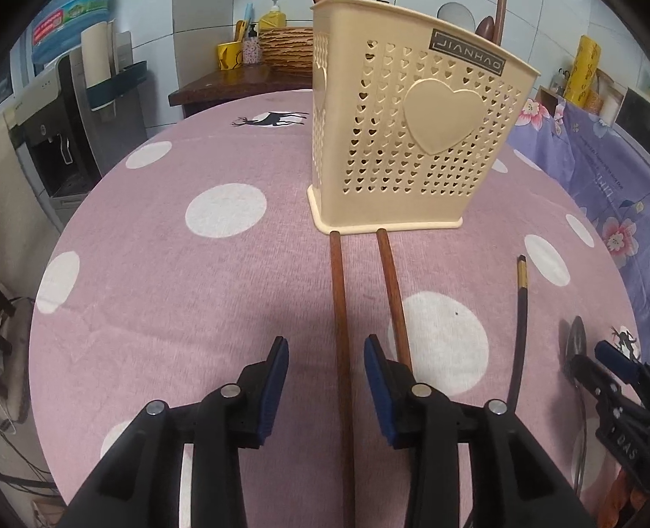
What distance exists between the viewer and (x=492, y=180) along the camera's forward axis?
0.281 metres

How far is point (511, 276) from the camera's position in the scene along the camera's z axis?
18.0 cm

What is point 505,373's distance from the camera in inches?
5.07

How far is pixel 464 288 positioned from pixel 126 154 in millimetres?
882

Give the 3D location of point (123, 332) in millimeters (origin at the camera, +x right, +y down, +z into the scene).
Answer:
(-132, 43, 127)

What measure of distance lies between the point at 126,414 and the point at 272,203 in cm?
18.8

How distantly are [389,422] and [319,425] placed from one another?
0.200 ft

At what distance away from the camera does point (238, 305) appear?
0.486ft

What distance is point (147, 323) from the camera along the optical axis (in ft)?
0.439

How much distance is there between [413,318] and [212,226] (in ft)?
0.523

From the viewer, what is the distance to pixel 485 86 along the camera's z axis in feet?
0.343

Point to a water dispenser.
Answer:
[59, 132]

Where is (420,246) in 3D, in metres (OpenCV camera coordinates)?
(0.073, -0.014, 0.190)

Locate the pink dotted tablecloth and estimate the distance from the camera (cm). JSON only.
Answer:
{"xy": [177, 288], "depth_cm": 15.2}

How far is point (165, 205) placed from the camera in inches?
7.93

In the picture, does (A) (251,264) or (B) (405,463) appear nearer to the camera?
(B) (405,463)

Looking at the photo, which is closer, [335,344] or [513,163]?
[335,344]

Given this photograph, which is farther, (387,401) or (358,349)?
(358,349)

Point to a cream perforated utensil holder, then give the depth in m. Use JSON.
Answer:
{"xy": [406, 132], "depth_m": 0.129}

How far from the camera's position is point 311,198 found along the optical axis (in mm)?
208
